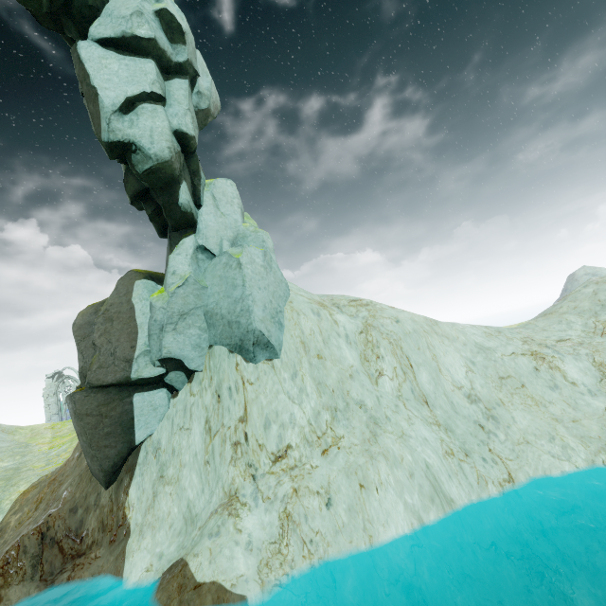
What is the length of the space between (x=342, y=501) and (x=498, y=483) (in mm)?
6646

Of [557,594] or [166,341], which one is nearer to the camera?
[557,594]

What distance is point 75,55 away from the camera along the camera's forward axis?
13438mm

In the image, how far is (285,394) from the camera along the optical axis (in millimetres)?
15344

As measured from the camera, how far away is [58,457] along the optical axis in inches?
1070

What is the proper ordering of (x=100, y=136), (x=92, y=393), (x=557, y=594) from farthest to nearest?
1. (x=92, y=393)
2. (x=100, y=136)
3. (x=557, y=594)

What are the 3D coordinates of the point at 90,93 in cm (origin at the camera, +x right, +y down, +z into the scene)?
(-930, -917, 1325)

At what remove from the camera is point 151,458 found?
15734 mm

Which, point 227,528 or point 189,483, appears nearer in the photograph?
point 227,528

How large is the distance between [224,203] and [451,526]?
767 inches

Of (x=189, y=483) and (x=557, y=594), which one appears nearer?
(x=557, y=594)

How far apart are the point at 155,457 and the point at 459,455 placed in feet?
48.3

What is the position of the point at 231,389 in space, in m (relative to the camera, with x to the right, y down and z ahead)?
(-3.65, 4.43, 15.48)

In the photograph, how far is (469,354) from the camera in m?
17.4

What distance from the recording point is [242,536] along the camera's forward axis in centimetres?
1148

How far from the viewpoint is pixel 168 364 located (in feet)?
53.6

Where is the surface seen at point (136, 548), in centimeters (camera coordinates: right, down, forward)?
(-725, 1071, 1321)

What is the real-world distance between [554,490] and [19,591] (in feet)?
75.8

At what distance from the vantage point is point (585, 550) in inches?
434

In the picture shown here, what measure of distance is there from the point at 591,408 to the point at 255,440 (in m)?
16.0

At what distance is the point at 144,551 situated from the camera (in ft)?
43.0

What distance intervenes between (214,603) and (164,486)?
6.17 meters

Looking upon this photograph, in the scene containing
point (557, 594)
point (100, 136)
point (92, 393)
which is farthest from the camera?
point (92, 393)
